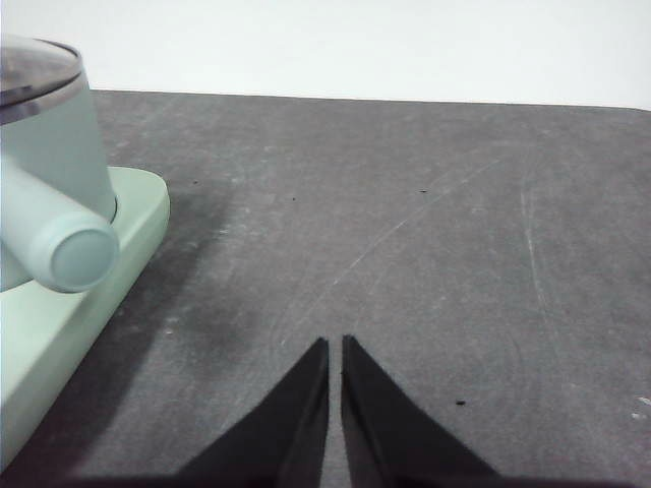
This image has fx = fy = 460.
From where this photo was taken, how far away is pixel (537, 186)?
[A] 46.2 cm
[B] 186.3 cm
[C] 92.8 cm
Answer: [A]
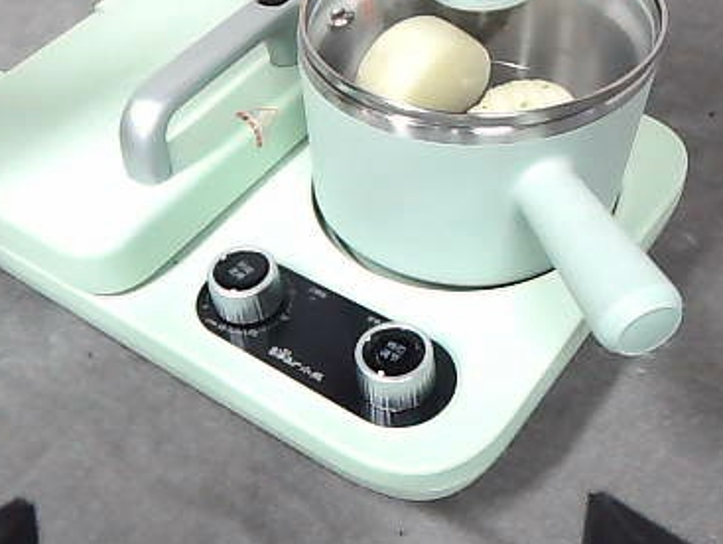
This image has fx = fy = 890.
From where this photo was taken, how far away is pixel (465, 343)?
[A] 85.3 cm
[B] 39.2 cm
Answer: [B]
